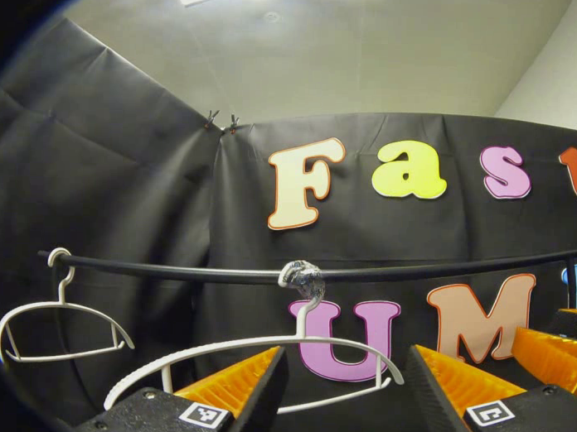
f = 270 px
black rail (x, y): [448, 267]
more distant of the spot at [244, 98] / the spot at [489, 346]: The spot at [244, 98].
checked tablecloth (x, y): Not visible.
